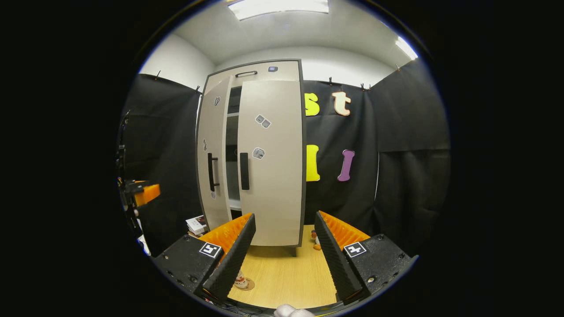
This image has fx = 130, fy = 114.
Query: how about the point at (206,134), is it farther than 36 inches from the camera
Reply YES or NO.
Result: NO.
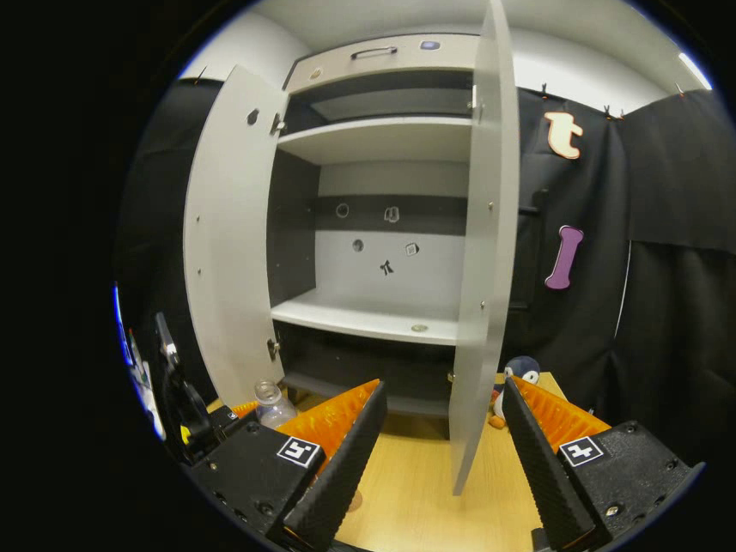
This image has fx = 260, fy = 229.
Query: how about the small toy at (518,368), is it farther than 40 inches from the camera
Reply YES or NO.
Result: NO.
